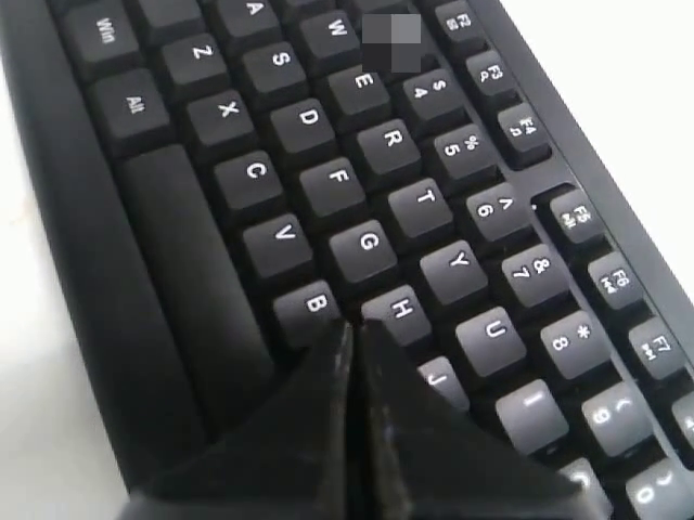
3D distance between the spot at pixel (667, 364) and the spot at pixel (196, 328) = 0.115 m.
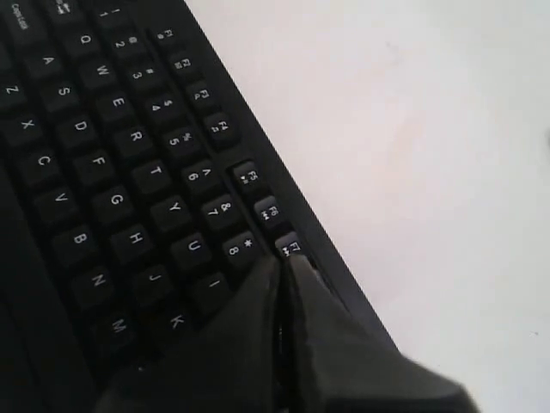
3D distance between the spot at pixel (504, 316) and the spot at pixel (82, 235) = 0.206 m.
